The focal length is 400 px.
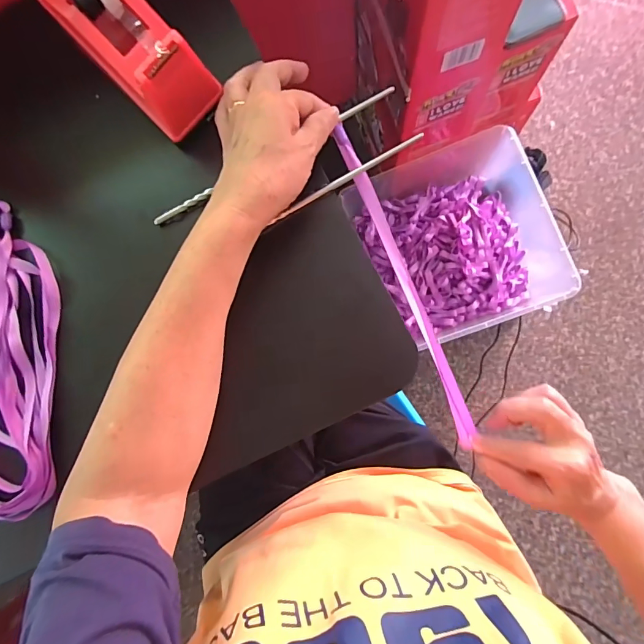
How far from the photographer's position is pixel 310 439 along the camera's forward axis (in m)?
0.52

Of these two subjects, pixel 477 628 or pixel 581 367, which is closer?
pixel 477 628

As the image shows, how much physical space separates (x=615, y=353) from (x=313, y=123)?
1.05 metres

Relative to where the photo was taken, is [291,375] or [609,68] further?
[609,68]

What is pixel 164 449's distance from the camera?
271 mm

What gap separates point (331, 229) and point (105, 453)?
0.24 metres

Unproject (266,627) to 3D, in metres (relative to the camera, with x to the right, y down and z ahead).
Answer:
(-0.036, 0.193, 0.239)

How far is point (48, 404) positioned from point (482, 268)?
0.66 meters

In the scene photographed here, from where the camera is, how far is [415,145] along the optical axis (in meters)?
0.67

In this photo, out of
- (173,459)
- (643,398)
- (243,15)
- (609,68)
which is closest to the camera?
(173,459)

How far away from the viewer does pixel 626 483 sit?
365 millimetres

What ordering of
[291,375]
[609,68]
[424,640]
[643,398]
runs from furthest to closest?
1. [609,68]
2. [643,398]
3. [291,375]
4. [424,640]

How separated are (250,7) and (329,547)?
0.55 metres

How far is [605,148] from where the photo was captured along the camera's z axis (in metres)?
1.11

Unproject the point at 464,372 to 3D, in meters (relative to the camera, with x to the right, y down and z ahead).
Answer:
(0.369, 0.135, 1.063)

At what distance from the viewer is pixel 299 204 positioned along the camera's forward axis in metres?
0.33

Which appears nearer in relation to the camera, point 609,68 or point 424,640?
point 424,640

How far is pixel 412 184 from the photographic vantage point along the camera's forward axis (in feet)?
2.53

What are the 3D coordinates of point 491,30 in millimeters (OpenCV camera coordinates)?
(181, -312, 463)

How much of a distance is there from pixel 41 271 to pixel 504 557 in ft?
1.70

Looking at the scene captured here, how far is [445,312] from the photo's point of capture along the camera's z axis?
744mm

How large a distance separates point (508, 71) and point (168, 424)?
2.040 ft

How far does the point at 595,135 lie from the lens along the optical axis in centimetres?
112.1
